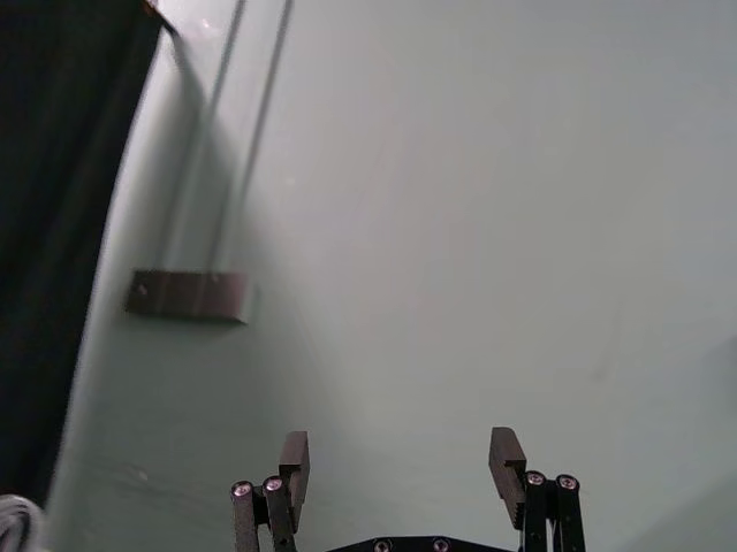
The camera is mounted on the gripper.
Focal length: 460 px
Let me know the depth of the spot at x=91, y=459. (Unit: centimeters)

85.1 centimeters, roughly.

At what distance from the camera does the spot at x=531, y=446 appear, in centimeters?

65.0 centimeters, roughly.

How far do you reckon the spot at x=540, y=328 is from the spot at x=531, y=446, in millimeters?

It comes to 175 millimeters.

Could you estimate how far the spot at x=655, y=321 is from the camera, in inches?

It's 25.7 inches away.

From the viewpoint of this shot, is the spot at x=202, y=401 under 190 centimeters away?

Yes.

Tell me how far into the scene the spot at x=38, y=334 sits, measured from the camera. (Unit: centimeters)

Estimated at 82.3 centimeters.

